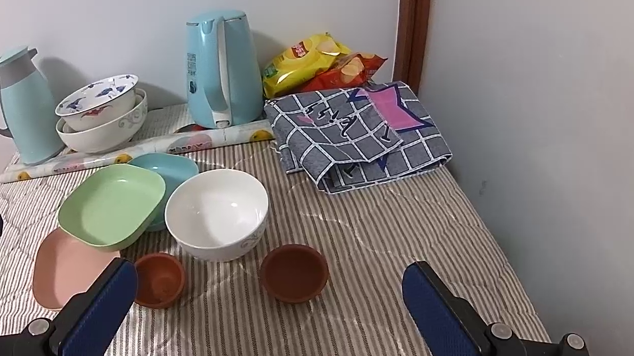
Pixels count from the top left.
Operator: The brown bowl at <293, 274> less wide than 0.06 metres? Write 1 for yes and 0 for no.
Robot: 0
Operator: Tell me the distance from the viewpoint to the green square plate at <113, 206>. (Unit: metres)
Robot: 0.396 metres
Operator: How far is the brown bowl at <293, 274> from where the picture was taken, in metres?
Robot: 0.333 metres
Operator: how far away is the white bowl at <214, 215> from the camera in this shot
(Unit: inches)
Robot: 15.7 inches
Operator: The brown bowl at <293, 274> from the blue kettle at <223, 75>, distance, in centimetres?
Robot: 31.8 centimetres
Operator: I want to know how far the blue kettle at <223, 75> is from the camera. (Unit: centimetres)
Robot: 47.4 centimetres
